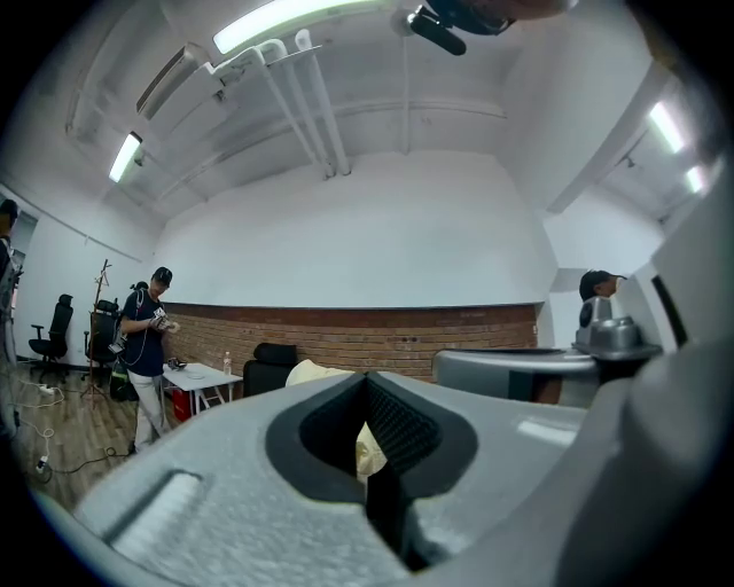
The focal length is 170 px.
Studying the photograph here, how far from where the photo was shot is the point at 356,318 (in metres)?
1.351

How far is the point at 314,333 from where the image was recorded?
137.2 centimetres

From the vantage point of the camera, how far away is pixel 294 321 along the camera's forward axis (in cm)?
142.3

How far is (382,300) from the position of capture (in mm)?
1234

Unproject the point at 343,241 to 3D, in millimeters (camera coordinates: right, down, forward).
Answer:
(-198, -412, 1399)

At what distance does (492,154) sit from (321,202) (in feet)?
6.741

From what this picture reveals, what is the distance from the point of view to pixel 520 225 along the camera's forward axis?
3.974 ft

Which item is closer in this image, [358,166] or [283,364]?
[283,364]

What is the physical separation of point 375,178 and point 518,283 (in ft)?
5.216

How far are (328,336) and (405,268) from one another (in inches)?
31.59

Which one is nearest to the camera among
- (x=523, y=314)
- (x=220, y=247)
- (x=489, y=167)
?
(x=523, y=314)

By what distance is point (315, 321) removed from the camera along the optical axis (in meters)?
1.393

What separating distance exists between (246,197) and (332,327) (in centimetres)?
199.9

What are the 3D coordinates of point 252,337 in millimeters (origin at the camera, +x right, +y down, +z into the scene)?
(-1094, 450, 1452)

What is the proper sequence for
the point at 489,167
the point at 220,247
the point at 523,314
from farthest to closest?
the point at 220,247 > the point at 489,167 > the point at 523,314

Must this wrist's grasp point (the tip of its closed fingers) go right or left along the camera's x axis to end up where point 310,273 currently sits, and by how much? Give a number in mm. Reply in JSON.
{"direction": "left", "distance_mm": 475}

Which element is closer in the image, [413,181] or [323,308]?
[323,308]

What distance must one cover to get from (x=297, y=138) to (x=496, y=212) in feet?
6.939

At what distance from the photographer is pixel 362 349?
1.283m

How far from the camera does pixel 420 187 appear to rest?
1433mm

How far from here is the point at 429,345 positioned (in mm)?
1217

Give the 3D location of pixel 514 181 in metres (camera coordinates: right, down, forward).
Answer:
(1.544, -1.149, 1.307)

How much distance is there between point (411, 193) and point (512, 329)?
4.785 feet

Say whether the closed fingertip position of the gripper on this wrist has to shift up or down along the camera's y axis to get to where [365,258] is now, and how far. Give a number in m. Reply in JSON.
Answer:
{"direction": "up", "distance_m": 0.306}

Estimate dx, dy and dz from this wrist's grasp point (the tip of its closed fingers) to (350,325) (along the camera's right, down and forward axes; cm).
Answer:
(-14.1, 21.7, 123.4)

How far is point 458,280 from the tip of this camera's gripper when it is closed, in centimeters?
126.9

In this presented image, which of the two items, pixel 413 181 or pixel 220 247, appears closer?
pixel 413 181
